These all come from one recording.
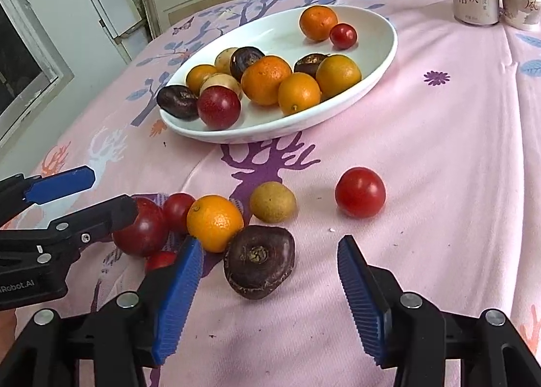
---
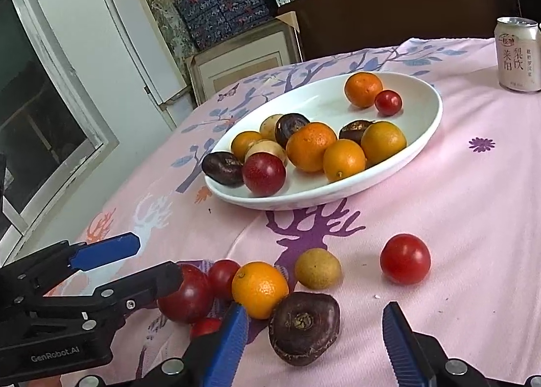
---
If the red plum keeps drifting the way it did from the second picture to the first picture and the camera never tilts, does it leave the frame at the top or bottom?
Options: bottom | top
top
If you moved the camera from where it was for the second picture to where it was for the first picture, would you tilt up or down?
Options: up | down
down
